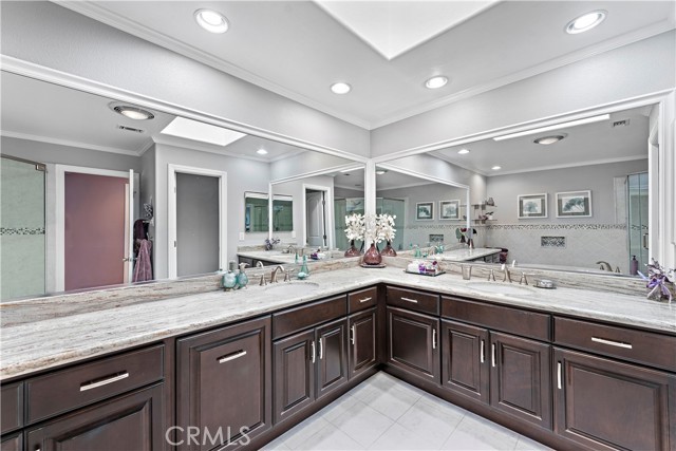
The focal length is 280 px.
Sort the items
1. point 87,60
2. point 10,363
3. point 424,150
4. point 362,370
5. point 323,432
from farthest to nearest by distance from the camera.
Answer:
point 424,150 > point 362,370 > point 323,432 > point 87,60 > point 10,363

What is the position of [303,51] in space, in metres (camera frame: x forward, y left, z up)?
(1.87, 0.23, 1.16)

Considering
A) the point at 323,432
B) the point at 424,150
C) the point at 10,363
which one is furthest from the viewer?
the point at 424,150

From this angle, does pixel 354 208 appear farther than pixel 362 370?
Yes

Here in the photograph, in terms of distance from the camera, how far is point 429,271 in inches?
100.0

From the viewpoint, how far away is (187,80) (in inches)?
72.2

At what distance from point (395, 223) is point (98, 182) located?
2478 mm

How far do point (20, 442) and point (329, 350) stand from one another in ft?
4.75

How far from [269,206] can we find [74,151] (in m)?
1.29

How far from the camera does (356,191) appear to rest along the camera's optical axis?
311 centimetres

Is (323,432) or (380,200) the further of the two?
(380,200)

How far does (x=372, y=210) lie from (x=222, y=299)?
1.90m

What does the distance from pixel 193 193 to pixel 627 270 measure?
9.65 feet

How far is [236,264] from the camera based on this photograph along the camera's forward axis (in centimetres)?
215

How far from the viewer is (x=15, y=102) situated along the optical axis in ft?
4.35

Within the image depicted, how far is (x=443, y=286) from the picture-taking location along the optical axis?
2.04 m

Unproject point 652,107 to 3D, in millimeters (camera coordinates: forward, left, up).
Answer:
(1697, -1894, 713)

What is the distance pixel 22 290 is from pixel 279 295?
125cm

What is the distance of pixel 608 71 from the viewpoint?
1.79 meters

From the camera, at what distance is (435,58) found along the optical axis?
6.42ft

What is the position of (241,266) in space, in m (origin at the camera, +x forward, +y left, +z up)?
(2.08, 0.71, -0.30)

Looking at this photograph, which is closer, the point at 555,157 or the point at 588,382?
the point at 588,382

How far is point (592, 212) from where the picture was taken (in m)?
1.97
